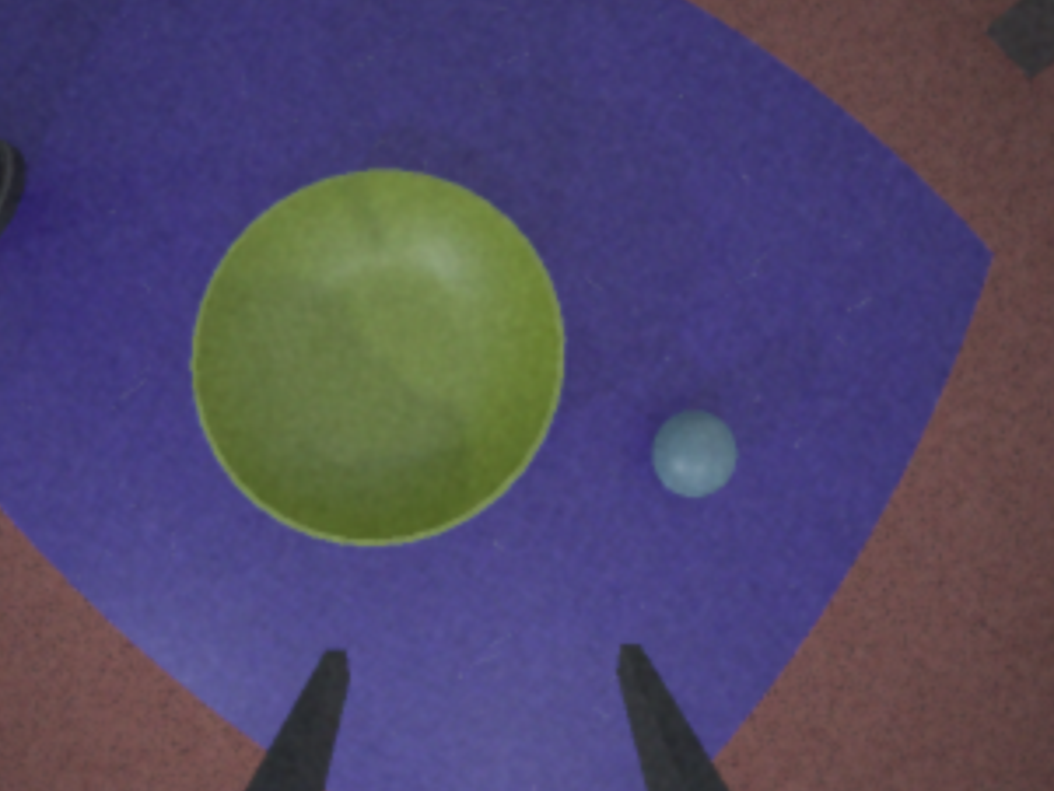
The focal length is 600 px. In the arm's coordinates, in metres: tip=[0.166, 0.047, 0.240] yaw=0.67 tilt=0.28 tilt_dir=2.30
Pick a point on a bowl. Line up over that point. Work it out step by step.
Bowl: at (376, 358)
Spot straight below the gripper: (487, 546)
Offset right in the image ≈ -0.057 m
Offset up in the image ≈ 0.101 m
Image right, in the arm's axes = (cos(yaw), sin(yaw)) = (cos(0.67), sin(0.67)) = (0.784, 0.621)
Image up, in the arm's axes = (-sin(yaw), cos(yaw)) = (-0.621, 0.784)
Move = offset right × image right + offset up × image up = -0.057 × (0.784, 0.621) + 0.101 × (-0.621, 0.784) = (-0.107, 0.044) m
New position = tip + move = (0.166, 0.047) + (-0.107, 0.044) = (0.059, 0.091) m
Length of the move = √((-0.107)² + 0.044²) = 0.116 m
Lined up before the move (within 0.02 m)? 0.116 ≥ 0.02, so no
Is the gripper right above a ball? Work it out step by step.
Ball: at (695, 453)
Spot straight below the gripper: (487, 546)
Offset right in the image ≈ 0.101 m
Offset up in the image ≈ 0.048 m
Image right, in the arm's axes = (cos(yaw), sin(yaw)) = (cos(0.67), sin(0.67)) = (0.784, 0.621)
Image up, in the arm's axes = (-sin(yaw), cos(yaw)) = (-0.621, 0.784)
Move = offset right × image right + offset up × image up = 0.101 × (0.784, 0.621) + 0.048 × (-0.621, 0.784) = (0.049, 0.100) m
New position = tip + move = (0.166, 0.047) + (0.049, 0.100) = (0.215, 0.147) m
Length of the move = √(0.049² + 0.100²) = 0.111 m
Lined up (within 0.02 m)? 0.111 ≥ 0.02, so no
